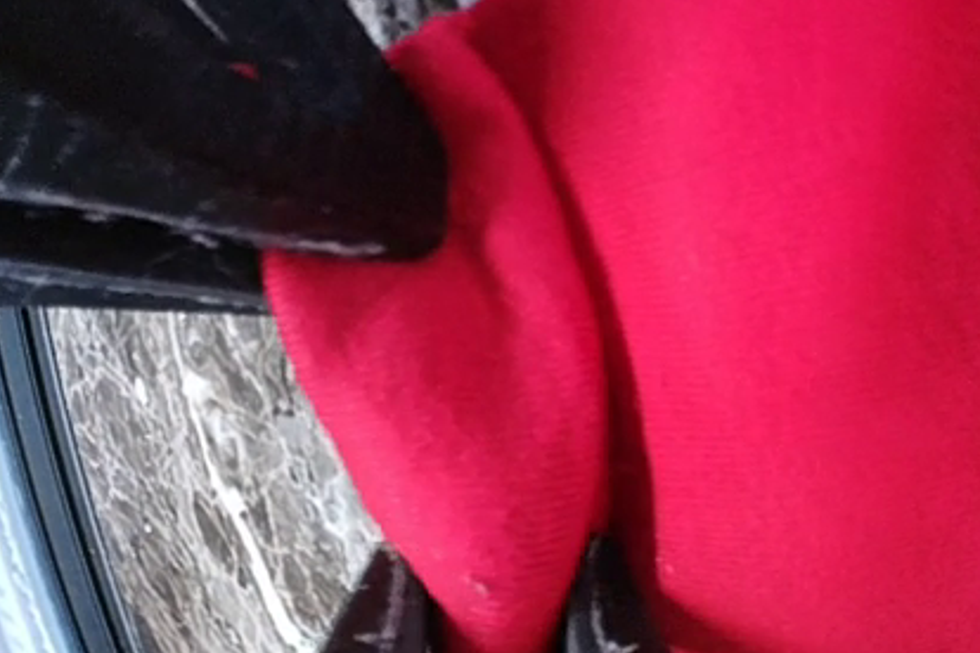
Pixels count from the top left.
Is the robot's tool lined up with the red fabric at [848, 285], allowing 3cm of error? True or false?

false

